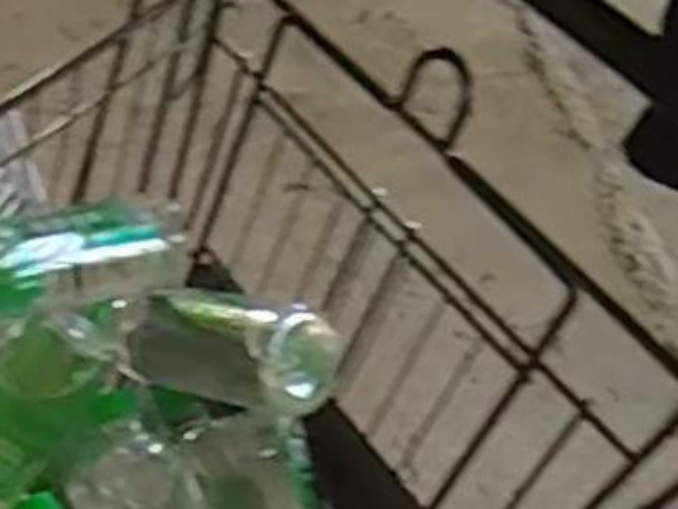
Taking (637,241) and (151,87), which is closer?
(151,87)

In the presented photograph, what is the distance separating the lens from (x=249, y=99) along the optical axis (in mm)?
705

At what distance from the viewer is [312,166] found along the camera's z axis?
2.246ft

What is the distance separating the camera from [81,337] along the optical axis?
694 mm

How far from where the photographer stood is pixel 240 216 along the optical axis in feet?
2.43

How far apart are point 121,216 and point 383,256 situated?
0.19 metres

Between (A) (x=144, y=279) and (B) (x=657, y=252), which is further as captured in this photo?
(B) (x=657, y=252)

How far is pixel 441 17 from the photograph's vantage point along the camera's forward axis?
214.9cm

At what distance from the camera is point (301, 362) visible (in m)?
0.67

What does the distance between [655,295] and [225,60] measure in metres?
1.14

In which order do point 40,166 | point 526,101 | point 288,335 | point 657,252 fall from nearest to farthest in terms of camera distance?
point 288,335 < point 40,166 < point 657,252 < point 526,101

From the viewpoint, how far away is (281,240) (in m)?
0.71

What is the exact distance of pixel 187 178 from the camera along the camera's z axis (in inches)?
30.80

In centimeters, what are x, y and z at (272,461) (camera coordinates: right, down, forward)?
(-4.1, 12.6, 70.5)

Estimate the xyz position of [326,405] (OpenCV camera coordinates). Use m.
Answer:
(-0.008, 0.090, 0.689)

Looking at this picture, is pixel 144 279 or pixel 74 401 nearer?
pixel 74 401

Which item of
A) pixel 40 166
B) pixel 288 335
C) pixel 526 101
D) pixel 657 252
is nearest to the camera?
pixel 288 335

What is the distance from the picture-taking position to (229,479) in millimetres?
710

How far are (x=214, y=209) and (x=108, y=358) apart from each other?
132 millimetres

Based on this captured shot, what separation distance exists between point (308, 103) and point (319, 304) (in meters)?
1.27

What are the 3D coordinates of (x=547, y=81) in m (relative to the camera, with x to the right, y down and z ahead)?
(0.356, -0.298, 2.086)

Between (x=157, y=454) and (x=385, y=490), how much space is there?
138mm

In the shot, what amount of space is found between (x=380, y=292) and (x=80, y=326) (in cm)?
19.2
